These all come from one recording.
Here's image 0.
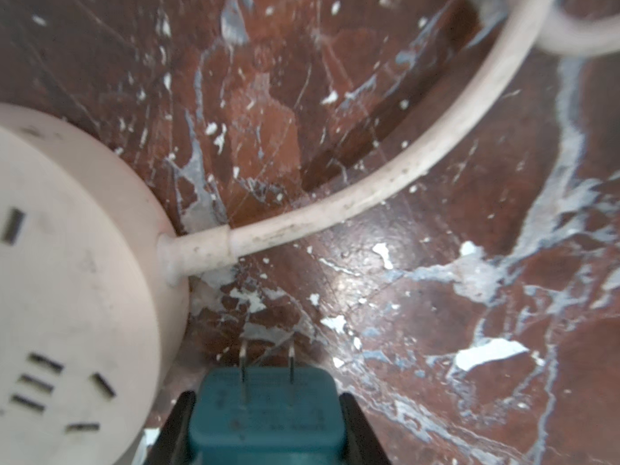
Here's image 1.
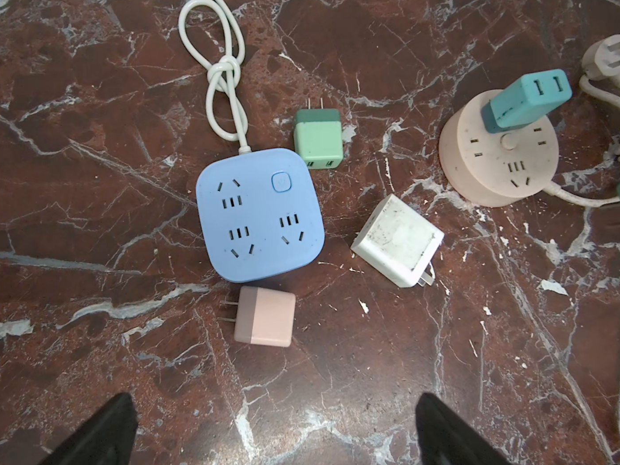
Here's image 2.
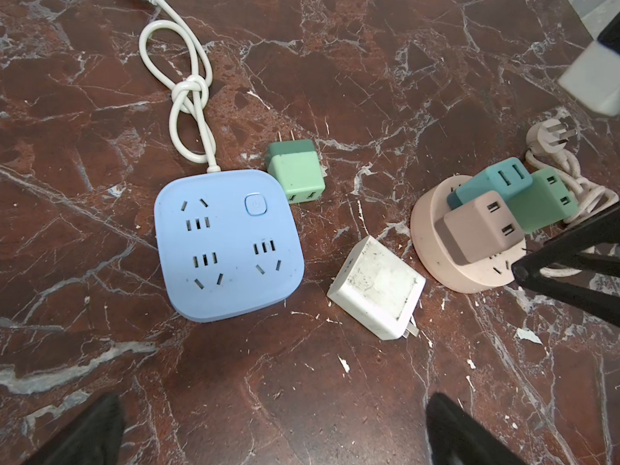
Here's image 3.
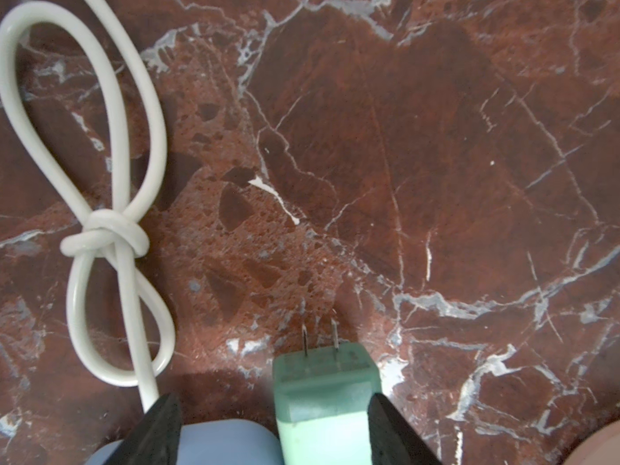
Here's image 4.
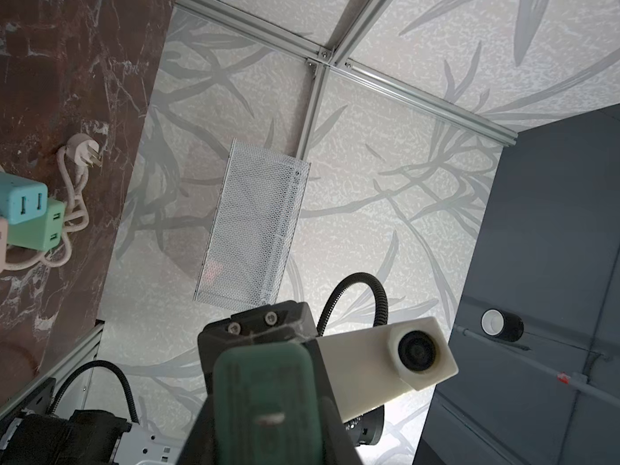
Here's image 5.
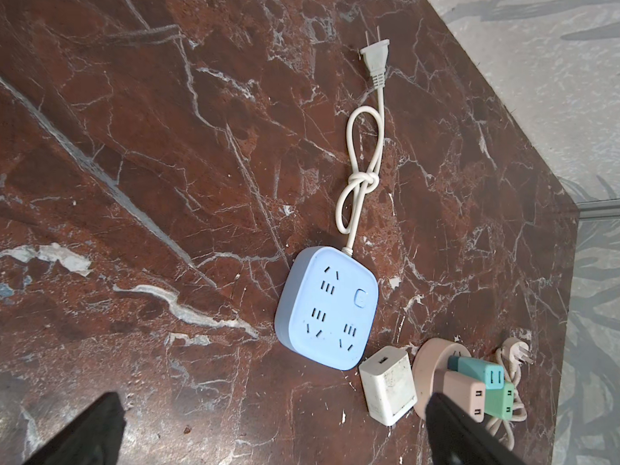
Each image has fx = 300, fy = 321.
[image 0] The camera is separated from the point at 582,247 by 12 cm.
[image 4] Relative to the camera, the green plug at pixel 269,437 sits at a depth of 7 cm.
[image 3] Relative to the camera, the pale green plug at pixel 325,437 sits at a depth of 11 cm.
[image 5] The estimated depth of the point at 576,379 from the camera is 71 cm.
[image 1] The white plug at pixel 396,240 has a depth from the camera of 26 cm.
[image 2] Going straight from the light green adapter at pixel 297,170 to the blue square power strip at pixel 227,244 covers 9 cm.
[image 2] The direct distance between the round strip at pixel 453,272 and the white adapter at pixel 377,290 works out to 8 cm.
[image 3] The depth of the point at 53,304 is 12 cm.
